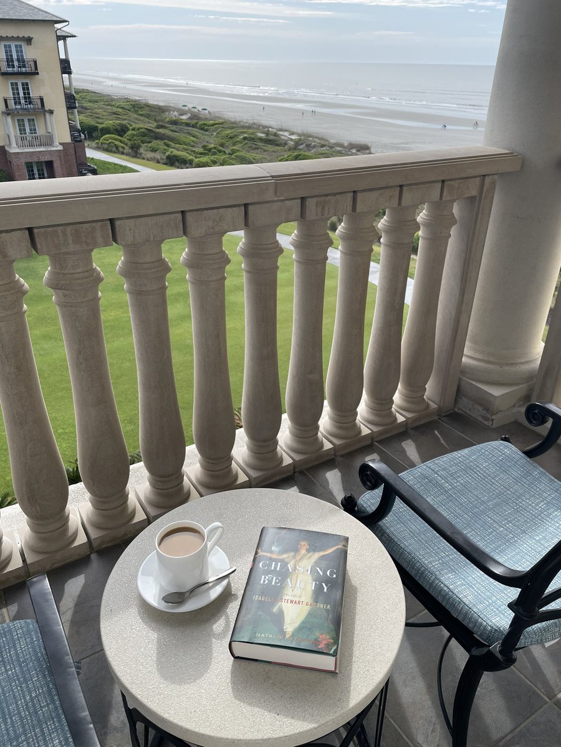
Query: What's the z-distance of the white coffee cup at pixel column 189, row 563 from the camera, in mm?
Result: 1104
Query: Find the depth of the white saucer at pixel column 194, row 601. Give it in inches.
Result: 44.1
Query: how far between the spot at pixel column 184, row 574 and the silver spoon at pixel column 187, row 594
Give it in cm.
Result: 3.2
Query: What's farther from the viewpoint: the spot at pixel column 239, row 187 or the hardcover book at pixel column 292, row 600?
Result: spot at pixel column 239, row 187
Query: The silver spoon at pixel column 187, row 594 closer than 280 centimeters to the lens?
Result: yes
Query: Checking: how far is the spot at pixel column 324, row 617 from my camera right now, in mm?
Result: 1053
